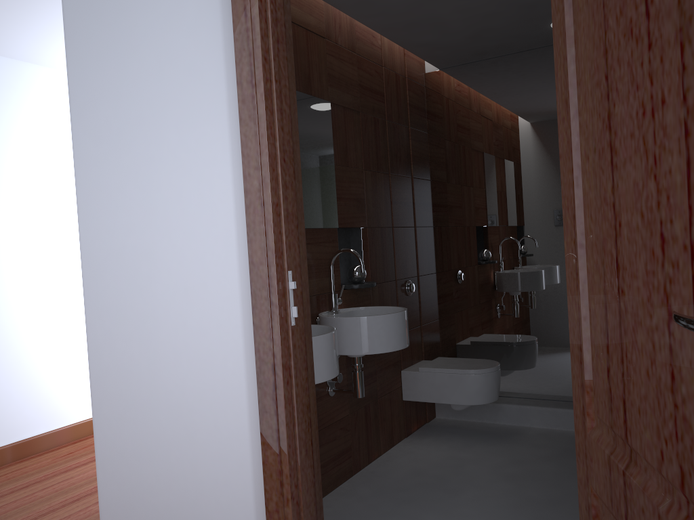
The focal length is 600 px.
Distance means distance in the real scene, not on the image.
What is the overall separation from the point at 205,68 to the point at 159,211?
0.42 m

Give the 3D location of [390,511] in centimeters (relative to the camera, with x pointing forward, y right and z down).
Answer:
(264, 19, 111)

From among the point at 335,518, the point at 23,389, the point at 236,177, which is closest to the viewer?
the point at 236,177

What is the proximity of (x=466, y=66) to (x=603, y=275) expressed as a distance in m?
3.30

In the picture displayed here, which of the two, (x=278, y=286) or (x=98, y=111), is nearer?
(x=278, y=286)

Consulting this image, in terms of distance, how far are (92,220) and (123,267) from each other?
200 mm

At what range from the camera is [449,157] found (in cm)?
402

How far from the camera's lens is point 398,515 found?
2596 mm

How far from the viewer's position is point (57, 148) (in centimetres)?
398

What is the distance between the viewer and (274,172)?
4.84 feet

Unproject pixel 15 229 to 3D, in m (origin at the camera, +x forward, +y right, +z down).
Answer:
(3.72, -2.05, -0.19)

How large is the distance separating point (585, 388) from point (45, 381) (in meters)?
3.69

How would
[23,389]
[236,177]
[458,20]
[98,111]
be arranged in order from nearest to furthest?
[236,177] < [98,111] < [458,20] < [23,389]

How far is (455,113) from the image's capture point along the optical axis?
13.1ft

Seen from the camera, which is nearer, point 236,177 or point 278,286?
point 278,286

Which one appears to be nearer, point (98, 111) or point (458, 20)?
point (98, 111)

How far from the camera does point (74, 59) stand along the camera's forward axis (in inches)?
74.1

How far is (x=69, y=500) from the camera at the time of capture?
2.98m

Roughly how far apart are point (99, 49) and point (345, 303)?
5.55ft

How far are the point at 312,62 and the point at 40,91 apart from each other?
2078mm

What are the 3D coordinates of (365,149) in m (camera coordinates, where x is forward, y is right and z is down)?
(3.33, 0.10, -0.61)

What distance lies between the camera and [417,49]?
3595mm

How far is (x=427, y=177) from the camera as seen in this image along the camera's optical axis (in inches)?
160
